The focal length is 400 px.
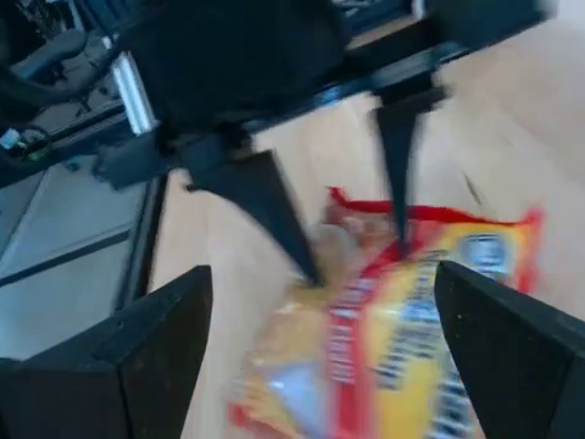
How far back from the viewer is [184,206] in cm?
34.0

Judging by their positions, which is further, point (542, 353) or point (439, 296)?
point (439, 296)

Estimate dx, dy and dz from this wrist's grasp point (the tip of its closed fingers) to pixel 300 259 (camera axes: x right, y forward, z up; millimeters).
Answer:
(-4, 80, 0)

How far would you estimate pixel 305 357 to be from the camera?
18.0cm

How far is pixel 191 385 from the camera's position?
0.088 metres

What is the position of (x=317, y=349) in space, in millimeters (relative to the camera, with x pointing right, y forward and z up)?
(11, 179, -59)

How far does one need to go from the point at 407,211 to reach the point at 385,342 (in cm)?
5.6

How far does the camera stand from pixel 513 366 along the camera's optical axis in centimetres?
7.6

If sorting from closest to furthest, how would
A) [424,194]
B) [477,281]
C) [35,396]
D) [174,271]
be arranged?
[35,396]
[477,281]
[424,194]
[174,271]

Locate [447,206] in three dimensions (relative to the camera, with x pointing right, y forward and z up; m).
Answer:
(0.093, 0.239, 0.008)

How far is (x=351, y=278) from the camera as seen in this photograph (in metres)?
0.194

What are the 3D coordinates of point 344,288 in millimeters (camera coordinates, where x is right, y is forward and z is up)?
(25, 192, -33)

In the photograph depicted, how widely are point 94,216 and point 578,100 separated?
205.4 centimetres

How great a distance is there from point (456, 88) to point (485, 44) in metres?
0.200

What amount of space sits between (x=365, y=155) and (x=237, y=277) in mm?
131

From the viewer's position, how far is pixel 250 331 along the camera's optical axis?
229 millimetres

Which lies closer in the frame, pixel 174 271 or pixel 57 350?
pixel 57 350

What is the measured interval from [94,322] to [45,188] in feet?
4.540

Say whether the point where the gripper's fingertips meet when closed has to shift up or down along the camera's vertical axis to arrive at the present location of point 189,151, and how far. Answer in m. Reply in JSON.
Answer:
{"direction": "up", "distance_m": 0.047}

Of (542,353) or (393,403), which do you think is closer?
(542,353)

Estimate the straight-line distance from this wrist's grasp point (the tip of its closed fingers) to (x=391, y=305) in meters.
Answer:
0.075

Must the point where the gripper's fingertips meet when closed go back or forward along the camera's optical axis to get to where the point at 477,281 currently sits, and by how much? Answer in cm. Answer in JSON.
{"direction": "back", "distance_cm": 1.9}

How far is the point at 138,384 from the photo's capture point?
6.2 cm

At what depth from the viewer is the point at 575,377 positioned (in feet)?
0.204

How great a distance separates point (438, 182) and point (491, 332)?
0.613 ft

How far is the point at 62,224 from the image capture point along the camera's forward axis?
1.996 meters

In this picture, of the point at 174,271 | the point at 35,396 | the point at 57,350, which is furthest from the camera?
the point at 174,271
